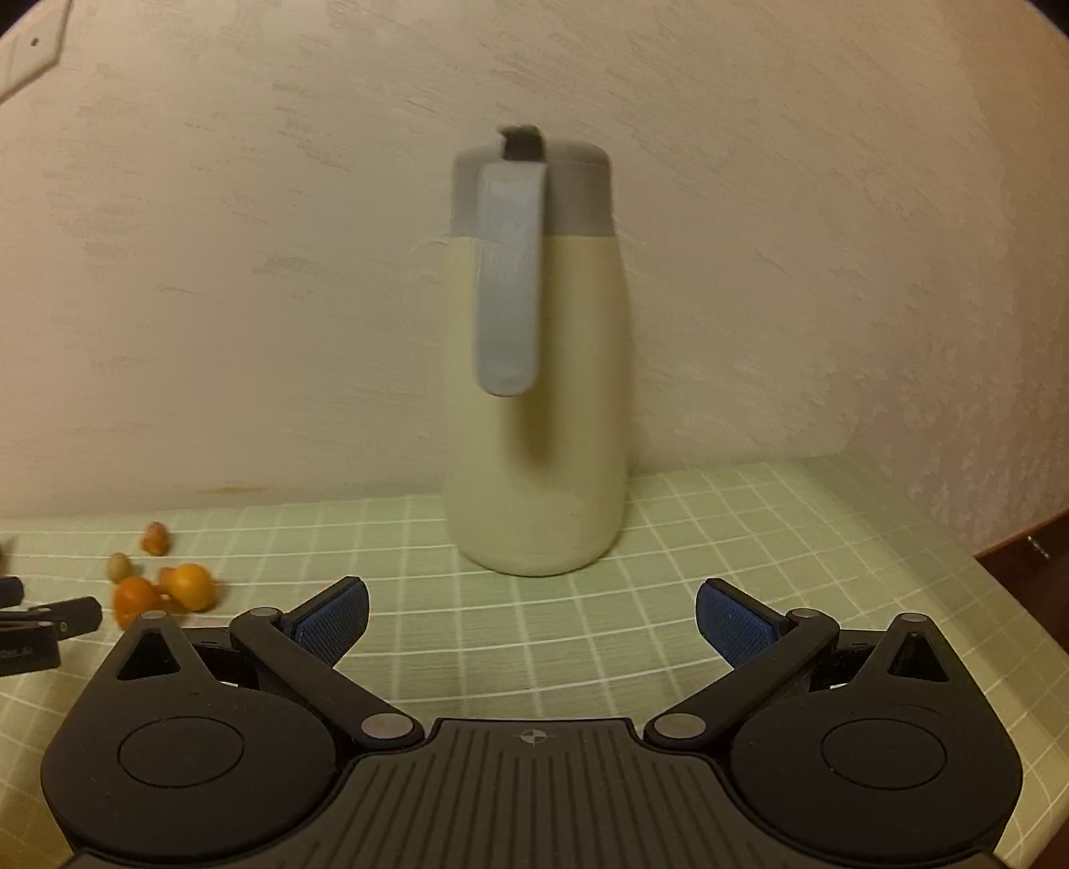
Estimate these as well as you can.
measured depth of the jug:
0.219 metres.
the jug measured width:
0.109 metres.
